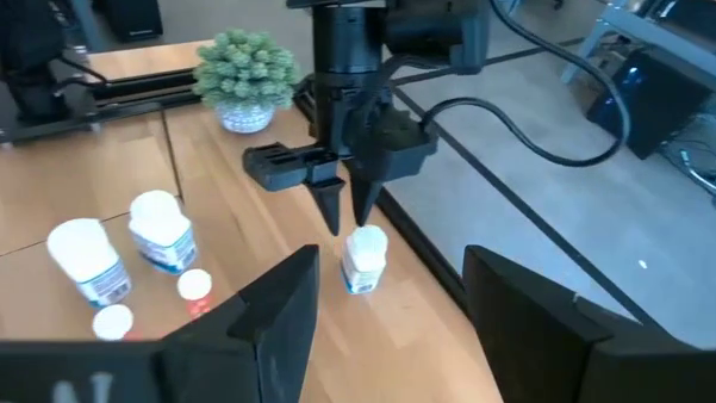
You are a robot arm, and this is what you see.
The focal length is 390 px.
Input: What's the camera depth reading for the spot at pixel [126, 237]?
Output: around 0.410m
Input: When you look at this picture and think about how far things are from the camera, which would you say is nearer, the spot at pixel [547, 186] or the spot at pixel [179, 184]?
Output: the spot at pixel [179, 184]
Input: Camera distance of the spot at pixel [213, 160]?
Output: around 0.570m
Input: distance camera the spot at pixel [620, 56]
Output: around 3.308m
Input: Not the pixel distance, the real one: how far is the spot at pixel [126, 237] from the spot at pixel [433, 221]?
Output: around 1.439m
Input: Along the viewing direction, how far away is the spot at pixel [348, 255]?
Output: around 0.443m
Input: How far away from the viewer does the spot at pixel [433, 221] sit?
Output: around 1.722m
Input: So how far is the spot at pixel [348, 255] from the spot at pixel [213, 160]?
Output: around 0.272m
